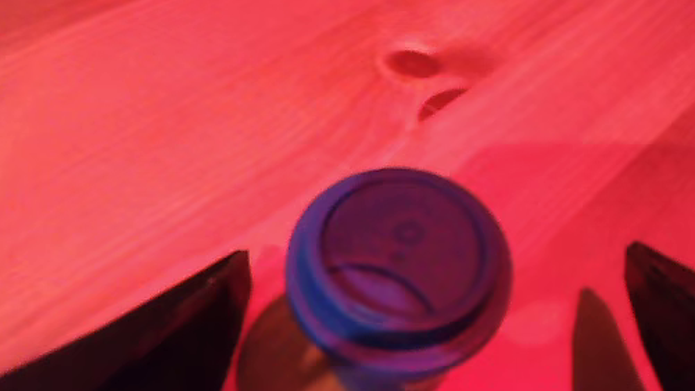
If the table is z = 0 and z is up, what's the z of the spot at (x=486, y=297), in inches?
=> 1.6 inches
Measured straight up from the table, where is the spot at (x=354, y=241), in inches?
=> 1.6 inches
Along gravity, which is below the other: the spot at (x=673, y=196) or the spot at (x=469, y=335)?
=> the spot at (x=673, y=196)
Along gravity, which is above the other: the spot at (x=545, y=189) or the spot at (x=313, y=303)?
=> the spot at (x=313, y=303)
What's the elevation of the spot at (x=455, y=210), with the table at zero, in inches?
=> 1.6 inches
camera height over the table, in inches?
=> 5.0 inches
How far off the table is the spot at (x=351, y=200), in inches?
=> 1.6 inches
